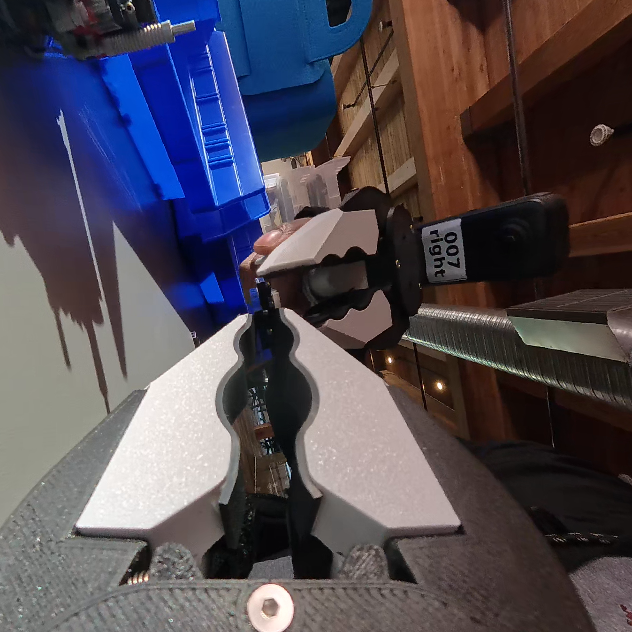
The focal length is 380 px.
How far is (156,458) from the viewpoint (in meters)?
0.070

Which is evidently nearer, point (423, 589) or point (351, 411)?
point (423, 589)

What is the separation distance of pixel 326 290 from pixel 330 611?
209mm

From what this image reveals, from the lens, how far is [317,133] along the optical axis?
2.331 feet

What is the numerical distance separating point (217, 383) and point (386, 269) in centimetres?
17.7

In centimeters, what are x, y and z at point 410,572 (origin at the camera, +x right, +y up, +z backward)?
(1.4, -4.0, -5.7)

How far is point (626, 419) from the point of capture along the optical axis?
2773 mm

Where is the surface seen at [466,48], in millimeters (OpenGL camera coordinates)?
(1319, 2395, -3955)

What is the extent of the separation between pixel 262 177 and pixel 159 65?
0.155 metres

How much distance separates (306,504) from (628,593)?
26.1 centimetres

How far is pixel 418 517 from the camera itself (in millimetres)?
65

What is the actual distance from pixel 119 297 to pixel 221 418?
0.137 meters

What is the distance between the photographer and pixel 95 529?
0.056 m

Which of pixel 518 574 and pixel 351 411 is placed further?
pixel 351 411

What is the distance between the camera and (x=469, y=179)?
4.047 m

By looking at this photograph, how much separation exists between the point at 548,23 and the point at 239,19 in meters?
3.614

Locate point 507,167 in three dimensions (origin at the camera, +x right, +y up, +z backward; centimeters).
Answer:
(174.7, 133.8, -397.9)

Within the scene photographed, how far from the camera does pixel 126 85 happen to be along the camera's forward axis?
0.267 m

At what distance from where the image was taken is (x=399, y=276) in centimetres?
25.0

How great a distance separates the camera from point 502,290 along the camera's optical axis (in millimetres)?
4049
